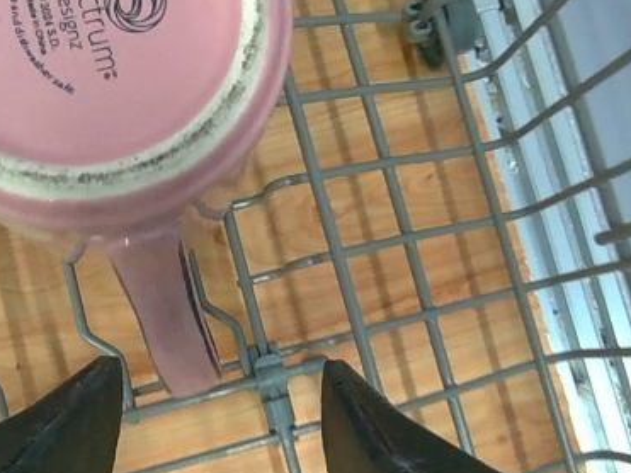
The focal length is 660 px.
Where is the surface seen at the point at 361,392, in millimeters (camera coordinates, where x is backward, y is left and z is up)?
(-120, -8, -28)

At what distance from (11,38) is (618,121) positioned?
245mm

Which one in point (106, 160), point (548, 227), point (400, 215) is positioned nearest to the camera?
point (106, 160)

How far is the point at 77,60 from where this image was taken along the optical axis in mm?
123

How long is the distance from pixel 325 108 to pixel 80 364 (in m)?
0.151

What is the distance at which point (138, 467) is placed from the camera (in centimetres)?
25.7

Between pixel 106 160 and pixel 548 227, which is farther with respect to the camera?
pixel 548 227

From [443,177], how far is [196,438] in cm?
15.6

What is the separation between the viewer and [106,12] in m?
0.125

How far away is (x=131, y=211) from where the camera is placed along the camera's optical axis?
0.122 m

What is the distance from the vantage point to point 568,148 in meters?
0.287

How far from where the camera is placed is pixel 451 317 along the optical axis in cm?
29.3

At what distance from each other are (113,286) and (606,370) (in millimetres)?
209

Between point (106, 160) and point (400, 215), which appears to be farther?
point (400, 215)

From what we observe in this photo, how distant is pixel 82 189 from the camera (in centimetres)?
12.0

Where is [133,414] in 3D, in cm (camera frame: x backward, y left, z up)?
(-24.8, 7.1, -6.9)

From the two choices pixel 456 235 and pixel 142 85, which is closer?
pixel 142 85

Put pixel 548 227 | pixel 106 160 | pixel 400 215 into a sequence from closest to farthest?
1. pixel 106 160
2. pixel 400 215
3. pixel 548 227

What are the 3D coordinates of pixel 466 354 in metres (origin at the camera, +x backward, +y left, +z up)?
(-0.292, -0.065, -0.052)

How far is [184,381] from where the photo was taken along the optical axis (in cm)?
17.9

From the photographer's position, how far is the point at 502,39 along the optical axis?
1.033 ft
